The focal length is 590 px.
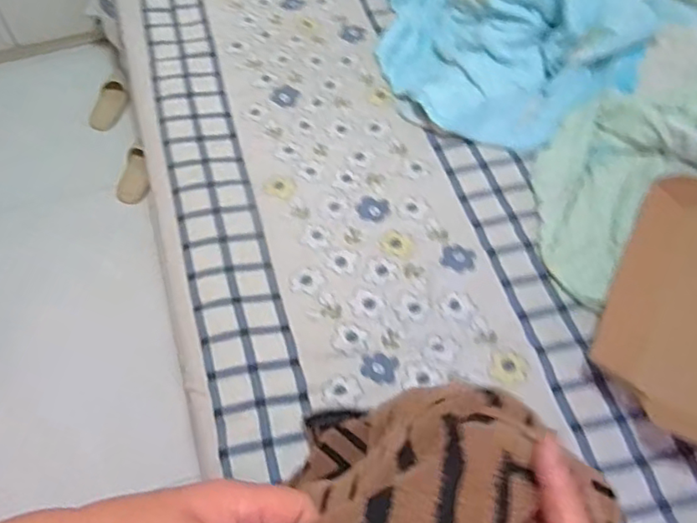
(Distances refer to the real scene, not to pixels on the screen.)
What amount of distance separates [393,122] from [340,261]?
324 mm

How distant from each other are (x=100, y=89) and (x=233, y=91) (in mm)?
712

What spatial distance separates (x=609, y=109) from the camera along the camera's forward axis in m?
1.12

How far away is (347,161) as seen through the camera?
3.639 ft

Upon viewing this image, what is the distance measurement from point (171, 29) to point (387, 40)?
1.568 feet

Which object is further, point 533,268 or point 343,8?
point 343,8

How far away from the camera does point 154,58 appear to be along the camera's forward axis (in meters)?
1.18

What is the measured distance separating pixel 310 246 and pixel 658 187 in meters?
0.58

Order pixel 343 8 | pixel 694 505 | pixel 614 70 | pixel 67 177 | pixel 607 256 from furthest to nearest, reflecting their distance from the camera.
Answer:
pixel 67 177 > pixel 343 8 > pixel 614 70 > pixel 607 256 > pixel 694 505

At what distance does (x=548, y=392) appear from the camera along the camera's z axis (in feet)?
3.10

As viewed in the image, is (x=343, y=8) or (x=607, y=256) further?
(x=343, y=8)

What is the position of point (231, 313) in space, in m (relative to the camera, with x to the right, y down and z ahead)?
(-0.193, 0.082, 0.947)

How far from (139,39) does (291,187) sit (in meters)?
0.52

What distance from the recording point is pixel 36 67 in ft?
5.44

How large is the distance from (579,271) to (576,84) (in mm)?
370

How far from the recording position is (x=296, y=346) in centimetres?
94.3

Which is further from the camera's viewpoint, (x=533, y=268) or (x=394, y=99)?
(x=394, y=99)

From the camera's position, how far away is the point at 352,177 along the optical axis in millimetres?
1094

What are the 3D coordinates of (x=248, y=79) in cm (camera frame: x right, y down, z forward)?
(-21.0, -38.1, 117.3)

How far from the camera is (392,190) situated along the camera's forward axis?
1082 millimetres

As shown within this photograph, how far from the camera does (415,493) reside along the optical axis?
0.34 m

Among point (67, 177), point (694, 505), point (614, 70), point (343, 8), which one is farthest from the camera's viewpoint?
point (67, 177)

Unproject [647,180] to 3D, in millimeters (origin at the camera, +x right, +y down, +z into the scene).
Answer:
(501, -145, 1075)
